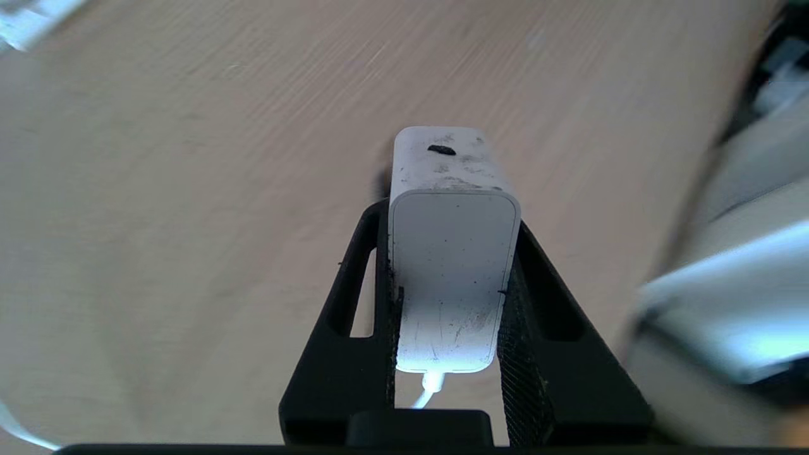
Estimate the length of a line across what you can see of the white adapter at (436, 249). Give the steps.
Physical size ≈ 3.0 cm
Endpoints: (389, 249), (514, 249)
Size in pixels = 514 - 389 = 125 px
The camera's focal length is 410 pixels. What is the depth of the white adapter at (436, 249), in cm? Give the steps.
Depth = focal length · physical size / size in pixels = 410 · 3.0 / 125 = 9.8 cm
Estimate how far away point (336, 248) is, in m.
0.268
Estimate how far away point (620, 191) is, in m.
0.322
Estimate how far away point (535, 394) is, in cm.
7.6
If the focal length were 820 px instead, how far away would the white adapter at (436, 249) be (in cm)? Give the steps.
Depth = focal length · physical size / size in pixels = 820 · 3.0 / 125 = 19.7 cm
